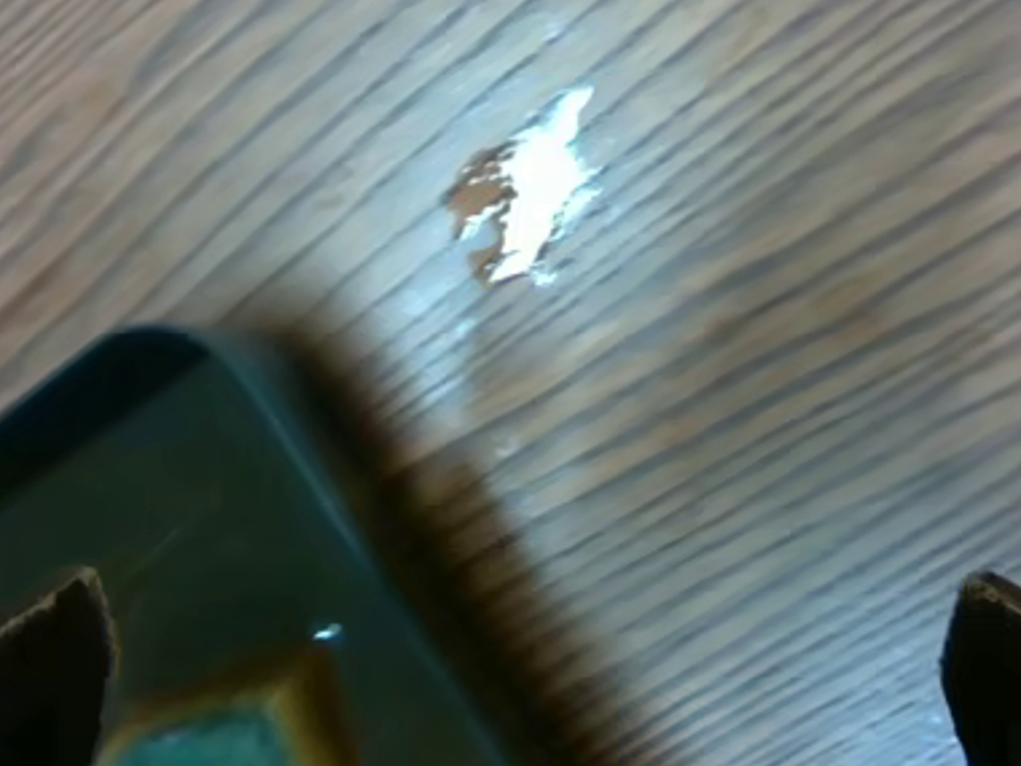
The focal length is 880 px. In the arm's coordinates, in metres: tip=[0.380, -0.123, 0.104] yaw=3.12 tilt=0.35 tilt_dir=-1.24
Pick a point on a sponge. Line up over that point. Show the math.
Sponge: pixel (253, 729)
Spot straight below the gripper: (584, 401)
Offset right in the picture ≈ -0.070 m
Offset up in the picture ≈ -0.071 m
Picture right, in the arm's axes = (cos(yaw), sin(yaw)) = (cos(3.12), sin(3.12)) = (-1.000, 0.022)
Picture up, in the arm's axes = (-sin(yaw), cos(yaw)) = (-0.022, -1.000)
Move = offset right × picture right + offset up × picture up = -0.070 × (-1.000, 0.022) + (-0.071) × (-0.022, -1.000) = (0.072, 0.069) m
Target = tip + move = (0.380, -0.123) + (0.072, 0.069) = (0.452, -0.054) m
Distance to move = √(0.072² + 0.069²) = 0.100 m
Lined up before moving (within 0.02 m)? 0.100 ≥ 0.02, so no
